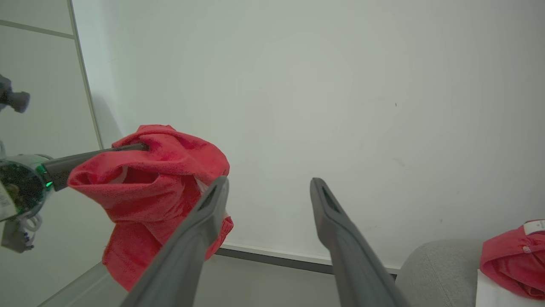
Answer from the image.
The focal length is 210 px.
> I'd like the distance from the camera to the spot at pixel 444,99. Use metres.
Around 0.512 m
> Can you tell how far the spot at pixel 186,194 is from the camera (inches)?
Around 8.0 in
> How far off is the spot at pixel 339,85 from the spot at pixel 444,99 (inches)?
Around 10.4 in
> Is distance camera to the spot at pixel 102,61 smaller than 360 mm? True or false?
False
